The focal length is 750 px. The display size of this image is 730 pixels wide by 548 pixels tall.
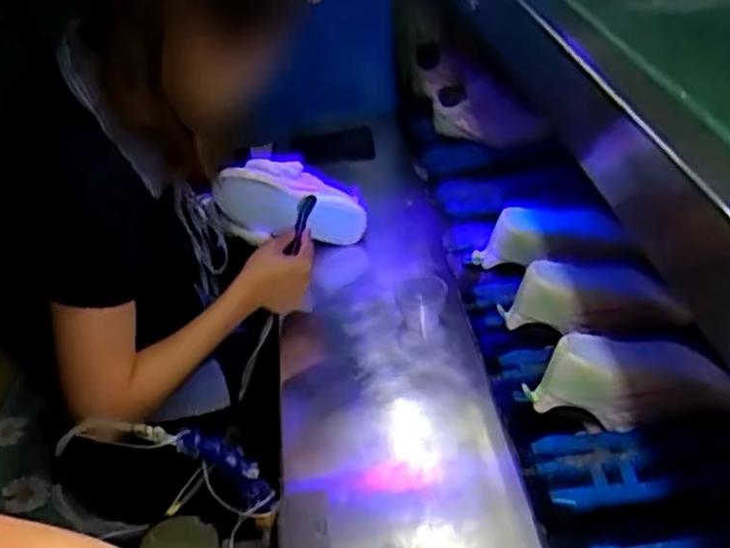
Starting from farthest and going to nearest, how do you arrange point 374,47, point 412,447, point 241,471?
point 374,47 → point 412,447 → point 241,471

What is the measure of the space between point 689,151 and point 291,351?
0.529 m

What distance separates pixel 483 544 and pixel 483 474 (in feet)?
0.262

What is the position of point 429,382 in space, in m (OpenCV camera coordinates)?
(0.073, 0.124, 0.852)

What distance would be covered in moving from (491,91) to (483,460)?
2.123 feet

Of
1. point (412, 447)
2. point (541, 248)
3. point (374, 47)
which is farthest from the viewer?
point (374, 47)

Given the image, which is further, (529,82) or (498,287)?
(529,82)

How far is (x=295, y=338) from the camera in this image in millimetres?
953

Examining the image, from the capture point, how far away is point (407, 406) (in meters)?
0.803

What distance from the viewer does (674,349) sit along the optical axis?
798 mm

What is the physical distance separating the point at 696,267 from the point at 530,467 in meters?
0.333

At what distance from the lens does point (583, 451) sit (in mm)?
755

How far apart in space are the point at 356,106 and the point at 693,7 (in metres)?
0.601

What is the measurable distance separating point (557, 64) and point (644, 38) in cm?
41.8

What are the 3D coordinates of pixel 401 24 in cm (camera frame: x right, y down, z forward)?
(5.1, -35.7, 107.4)

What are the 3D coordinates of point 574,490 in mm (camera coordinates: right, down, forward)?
(201, 208, 725)

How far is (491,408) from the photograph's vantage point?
79.1cm

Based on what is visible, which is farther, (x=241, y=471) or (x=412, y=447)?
(x=412, y=447)

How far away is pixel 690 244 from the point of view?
910mm

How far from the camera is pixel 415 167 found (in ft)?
4.035

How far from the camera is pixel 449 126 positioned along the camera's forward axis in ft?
4.020

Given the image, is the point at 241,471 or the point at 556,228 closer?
the point at 241,471

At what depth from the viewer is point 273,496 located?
699mm
